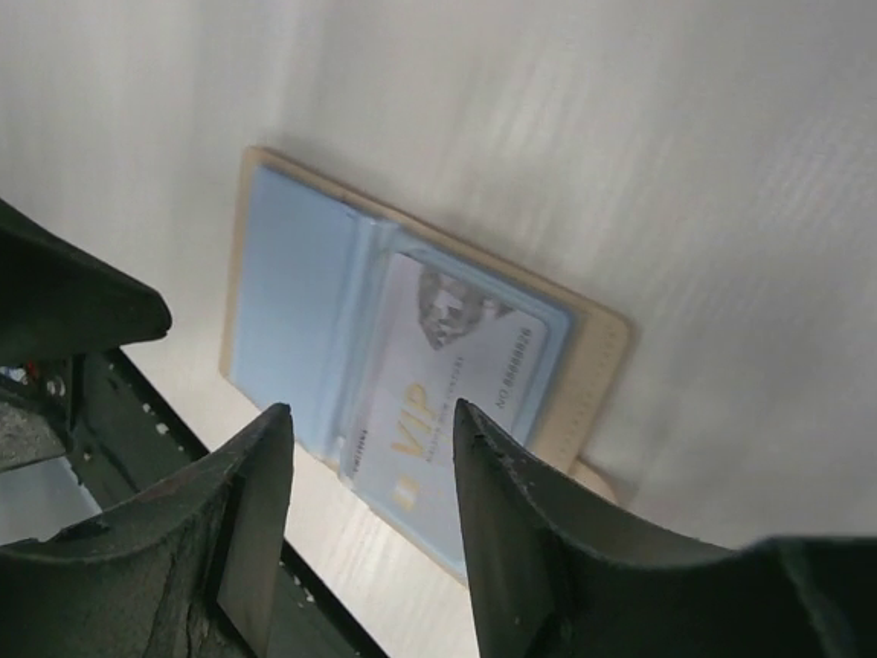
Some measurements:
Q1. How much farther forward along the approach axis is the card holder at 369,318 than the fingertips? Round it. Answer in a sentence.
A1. The gripper's remaining advance to be level with the card holder at 369,318 is 2 in.

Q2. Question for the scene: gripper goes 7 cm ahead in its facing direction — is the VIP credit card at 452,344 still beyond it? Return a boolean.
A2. false

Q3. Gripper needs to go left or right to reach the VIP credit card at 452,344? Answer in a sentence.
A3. The side of the gripper that the VIP credit card at 452,344 is on is the right.

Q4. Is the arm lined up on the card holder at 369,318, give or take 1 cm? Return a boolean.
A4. false

